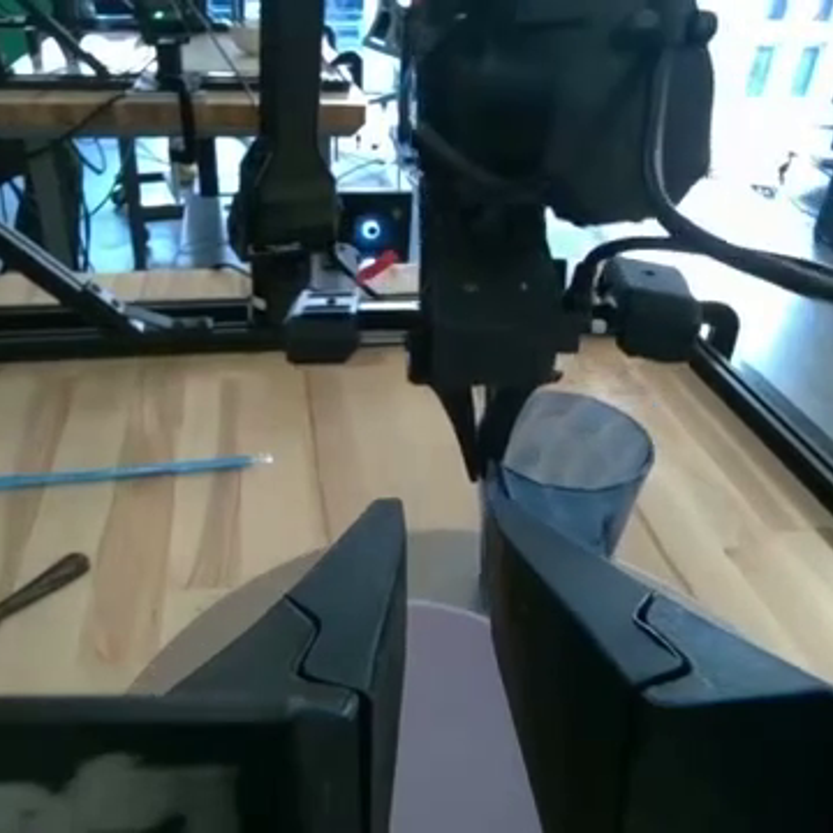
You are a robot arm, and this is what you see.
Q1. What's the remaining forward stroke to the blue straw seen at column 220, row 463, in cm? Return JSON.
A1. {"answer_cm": 39.5}

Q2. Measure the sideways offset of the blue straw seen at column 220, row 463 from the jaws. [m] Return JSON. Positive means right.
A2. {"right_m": -0.132}

